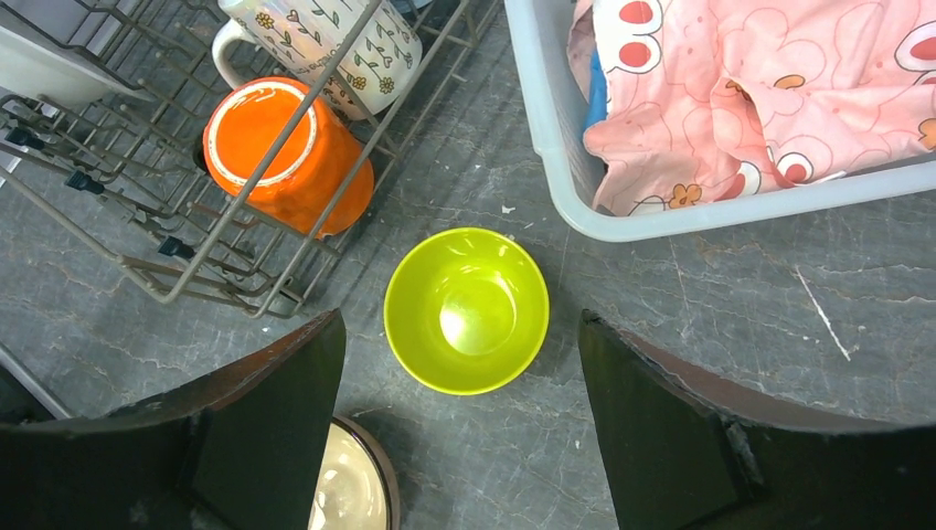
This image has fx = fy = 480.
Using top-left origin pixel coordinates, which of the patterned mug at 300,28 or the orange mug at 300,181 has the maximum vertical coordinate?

The orange mug

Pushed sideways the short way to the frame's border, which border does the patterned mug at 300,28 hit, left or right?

Left

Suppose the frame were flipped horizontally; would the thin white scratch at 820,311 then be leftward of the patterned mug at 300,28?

Yes

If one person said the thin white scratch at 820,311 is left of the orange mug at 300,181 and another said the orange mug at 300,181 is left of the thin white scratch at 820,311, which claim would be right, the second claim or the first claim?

The second claim

